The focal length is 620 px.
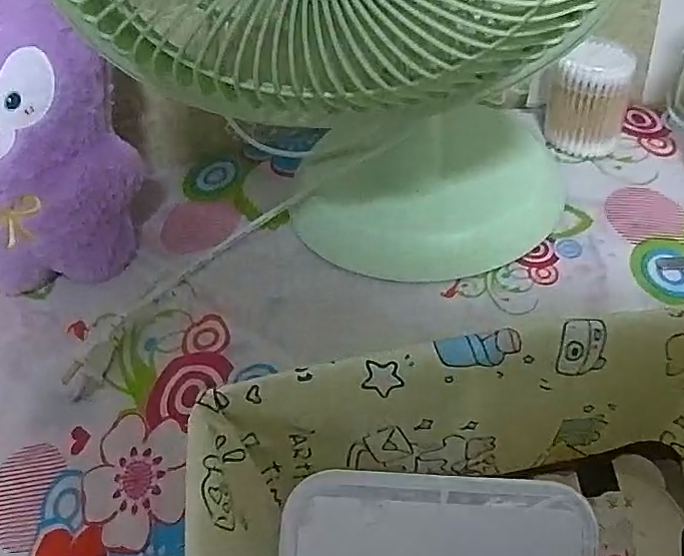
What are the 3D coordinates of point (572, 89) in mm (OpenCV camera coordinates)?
(145, -134, 380)

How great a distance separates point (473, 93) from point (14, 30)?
10.80 inches

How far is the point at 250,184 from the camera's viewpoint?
439 mm

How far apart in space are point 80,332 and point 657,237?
36.6 centimetres

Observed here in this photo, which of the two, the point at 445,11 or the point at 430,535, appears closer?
the point at 430,535

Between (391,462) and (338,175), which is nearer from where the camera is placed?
(391,462)

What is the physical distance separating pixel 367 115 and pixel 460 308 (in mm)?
121

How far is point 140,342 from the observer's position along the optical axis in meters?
0.35

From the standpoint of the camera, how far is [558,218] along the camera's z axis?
14.52 inches

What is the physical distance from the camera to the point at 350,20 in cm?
19.9

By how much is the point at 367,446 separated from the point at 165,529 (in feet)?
0.41

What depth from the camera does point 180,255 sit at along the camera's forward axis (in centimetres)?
40.0

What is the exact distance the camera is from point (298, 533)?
10.0cm

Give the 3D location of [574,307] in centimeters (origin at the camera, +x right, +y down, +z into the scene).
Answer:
(12.5, 1.2, 32.0)

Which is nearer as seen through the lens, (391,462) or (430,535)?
(430,535)

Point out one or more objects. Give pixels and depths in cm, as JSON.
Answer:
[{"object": "purple plush", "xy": [36, 132], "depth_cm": 33.4}, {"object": "cotton-swab tub", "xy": [590, 96], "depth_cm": 37.6}, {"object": "pale yellow printed fabric basket", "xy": [480, 374], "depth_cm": 19.5}]

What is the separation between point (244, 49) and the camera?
0.21 meters

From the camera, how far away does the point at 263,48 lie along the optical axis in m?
0.21
